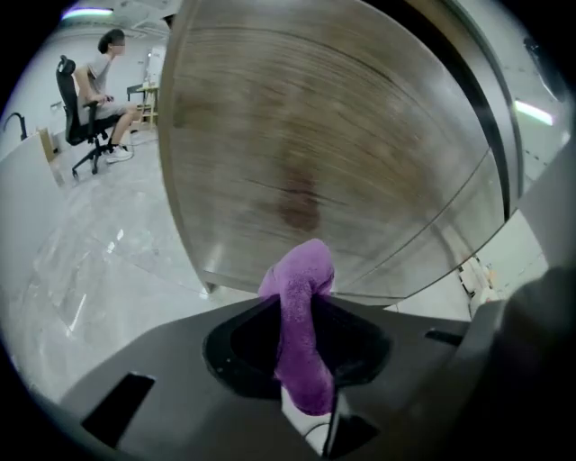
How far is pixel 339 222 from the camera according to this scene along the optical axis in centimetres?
17.0

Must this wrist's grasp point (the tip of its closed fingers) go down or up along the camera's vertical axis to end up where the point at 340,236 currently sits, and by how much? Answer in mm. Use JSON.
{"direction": "up", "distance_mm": 44}

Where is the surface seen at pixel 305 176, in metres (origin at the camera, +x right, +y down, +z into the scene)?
(0.015, -0.053, 0.128)

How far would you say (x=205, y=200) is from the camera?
0.497 ft

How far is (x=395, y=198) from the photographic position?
0.14 metres

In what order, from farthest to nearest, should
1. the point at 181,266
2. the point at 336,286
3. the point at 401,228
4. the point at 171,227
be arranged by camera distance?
the point at 171,227 > the point at 181,266 > the point at 336,286 > the point at 401,228

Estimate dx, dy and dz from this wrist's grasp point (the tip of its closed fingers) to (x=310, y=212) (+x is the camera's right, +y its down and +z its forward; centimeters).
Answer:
(1.7, -7.4, 5.1)

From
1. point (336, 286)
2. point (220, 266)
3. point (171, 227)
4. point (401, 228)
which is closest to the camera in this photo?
point (401, 228)

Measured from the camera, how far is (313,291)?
0.09 metres

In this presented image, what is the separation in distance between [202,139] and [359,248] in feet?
0.83

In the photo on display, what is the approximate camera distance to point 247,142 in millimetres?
106

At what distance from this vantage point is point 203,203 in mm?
155

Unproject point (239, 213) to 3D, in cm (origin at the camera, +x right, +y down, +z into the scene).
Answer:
(-6.3, -2.0, 16.5)

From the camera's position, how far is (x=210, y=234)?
0.643 feet

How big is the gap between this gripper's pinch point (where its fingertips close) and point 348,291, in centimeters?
30.8

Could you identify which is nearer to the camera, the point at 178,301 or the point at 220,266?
the point at 220,266

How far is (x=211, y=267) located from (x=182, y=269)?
28.0cm

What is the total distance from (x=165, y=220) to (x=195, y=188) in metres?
0.62

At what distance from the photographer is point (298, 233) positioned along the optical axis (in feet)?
0.61

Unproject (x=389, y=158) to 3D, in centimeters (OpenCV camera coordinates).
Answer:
(9.7, -7.0, 10.8)

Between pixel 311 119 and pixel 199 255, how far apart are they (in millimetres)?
285

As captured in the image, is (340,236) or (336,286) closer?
(340,236)

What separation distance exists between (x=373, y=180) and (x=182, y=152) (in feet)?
0.66

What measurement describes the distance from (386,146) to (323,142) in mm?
61

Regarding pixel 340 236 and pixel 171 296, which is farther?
pixel 171 296

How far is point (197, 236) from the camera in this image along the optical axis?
0.20 m

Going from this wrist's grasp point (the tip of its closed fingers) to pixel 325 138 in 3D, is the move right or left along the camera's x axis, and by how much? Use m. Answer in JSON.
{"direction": "right", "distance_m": 0.022}
